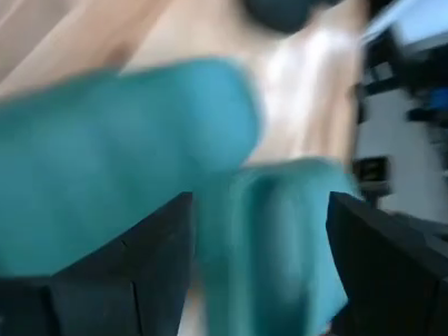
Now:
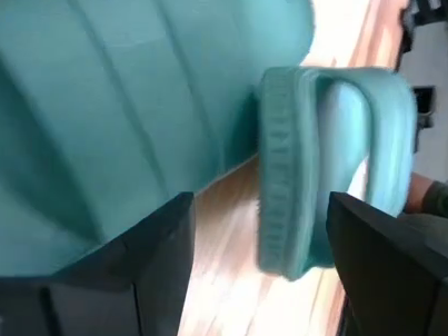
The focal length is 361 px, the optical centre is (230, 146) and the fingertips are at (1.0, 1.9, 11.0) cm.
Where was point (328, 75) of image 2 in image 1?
[269, 173]
